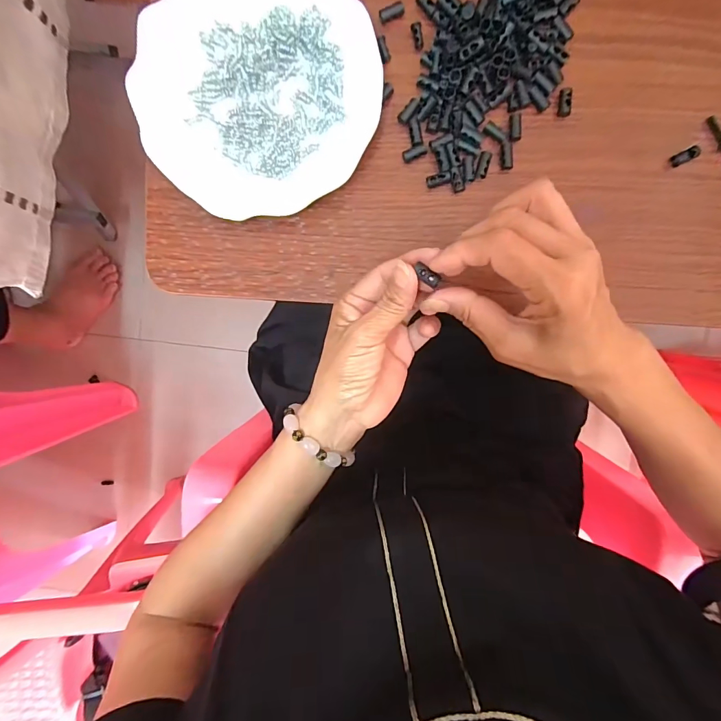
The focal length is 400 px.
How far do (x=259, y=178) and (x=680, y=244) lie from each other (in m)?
0.336

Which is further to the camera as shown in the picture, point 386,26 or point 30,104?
point 30,104

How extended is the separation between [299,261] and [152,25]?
0.195 meters

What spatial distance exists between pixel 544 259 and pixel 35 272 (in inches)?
20.77

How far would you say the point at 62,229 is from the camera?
0.836 meters

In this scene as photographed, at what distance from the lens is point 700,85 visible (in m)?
0.304

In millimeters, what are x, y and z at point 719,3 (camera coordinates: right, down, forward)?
(269, -268, 297)

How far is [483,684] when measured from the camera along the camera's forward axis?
15.1 centimetres

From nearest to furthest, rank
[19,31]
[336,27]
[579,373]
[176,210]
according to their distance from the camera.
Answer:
[579,373] → [336,27] → [176,210] → [19,31]

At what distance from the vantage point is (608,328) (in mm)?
229

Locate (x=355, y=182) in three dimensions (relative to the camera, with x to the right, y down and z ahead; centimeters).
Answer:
(-0.4, -14.5, 32.8)

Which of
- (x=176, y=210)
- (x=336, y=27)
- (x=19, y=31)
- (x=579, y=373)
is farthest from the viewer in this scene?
(x=19, y=31)

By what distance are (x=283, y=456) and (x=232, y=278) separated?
0.508 feet

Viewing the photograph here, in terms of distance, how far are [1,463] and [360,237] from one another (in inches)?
25.87

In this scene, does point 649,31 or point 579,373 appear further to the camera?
point 649,31

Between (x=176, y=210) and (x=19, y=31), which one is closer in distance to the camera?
(x=176, y=210)

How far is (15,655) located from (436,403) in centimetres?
60.1

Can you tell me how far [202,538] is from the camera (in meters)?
0.297

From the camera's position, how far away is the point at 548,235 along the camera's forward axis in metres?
0.213

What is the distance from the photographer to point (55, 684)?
55.0 cm

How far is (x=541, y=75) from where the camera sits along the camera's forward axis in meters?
0.301

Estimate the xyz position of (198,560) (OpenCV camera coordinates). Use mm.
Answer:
(-116, 145, 291)

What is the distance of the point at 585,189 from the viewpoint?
32.3cm
